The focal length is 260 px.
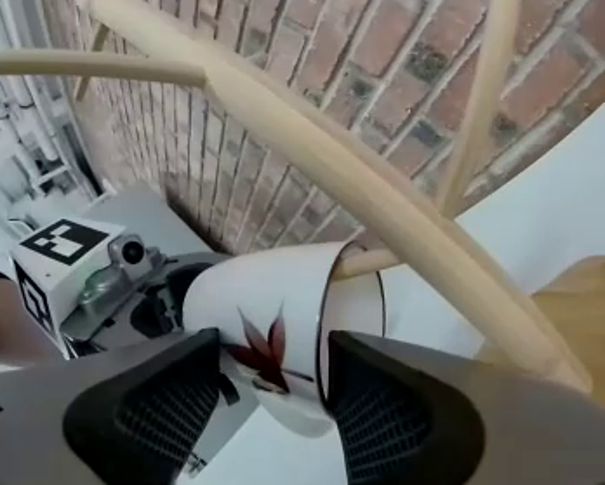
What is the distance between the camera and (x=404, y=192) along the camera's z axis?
0.075 meters

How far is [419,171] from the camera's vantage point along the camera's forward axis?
35.6cm

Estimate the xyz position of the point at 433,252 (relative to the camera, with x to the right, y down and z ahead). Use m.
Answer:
(0.039, 0.004, 0.076)

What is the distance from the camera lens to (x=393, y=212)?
7.6cm

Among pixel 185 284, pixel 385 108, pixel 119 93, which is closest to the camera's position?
pixel 185 284

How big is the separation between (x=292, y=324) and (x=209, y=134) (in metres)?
0.598

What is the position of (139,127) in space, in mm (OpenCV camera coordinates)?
(-573, -396, 764)

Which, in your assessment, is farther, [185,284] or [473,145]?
[185,284]

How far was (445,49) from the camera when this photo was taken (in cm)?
23.0

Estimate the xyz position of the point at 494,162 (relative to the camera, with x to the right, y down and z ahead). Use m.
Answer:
(0.243, -0.091, 0.287)

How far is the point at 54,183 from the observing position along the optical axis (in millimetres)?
1586

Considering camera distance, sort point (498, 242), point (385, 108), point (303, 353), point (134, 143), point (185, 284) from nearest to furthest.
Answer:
point (303, 353) → point (185, 284) → point (498, 242) → point (385, 108) → point (134, 143)

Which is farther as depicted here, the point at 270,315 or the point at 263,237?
the point at 263,237

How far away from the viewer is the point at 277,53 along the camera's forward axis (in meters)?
0.336

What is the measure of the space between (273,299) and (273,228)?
0.590m

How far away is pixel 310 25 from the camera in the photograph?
0.282m

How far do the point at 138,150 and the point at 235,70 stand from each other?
1096 mm

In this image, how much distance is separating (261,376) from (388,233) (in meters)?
0.074

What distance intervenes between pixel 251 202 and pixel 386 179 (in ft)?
2.019

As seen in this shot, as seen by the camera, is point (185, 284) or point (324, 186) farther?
point (185, 284)

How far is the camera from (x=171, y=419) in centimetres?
7.1

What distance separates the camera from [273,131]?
78mm

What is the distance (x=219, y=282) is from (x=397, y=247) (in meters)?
0.076
